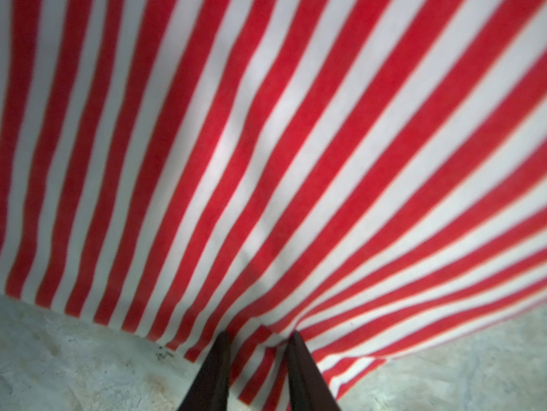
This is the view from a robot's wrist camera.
Query: Can you see whether the point at (37, 346) or the point at (350, 245) is farther from the camera?
Result: The point at (37, 346)
Query: Ranking the point at (96, 268) and the point at (51, 73) by distance from the camera, which comes out farther?
Result: The point at (96, 268)
Query: Compute the norm of the vector from the point at (51, 73) to the point at (274, 231). I need it in inches. Roughly is fine.
Result: 3 inches
Query: At what distance from the camera does the point at (274, 231) appear in inches? Roughly is fine.
Result: 3 inches
Query: The point at (219, 327) is how far from the camera in inches? Roughly is fine.
Result: 4 inches
Query: what's the real distance the point at (219, 327) to the point at (96, 268)
I need it in inches. Roughly is fine.
Result: 2 inches
Query: Could you estimate how far the point at (281, 267) is from the camera in inches? Roughly is fine.
Result: 3 inches
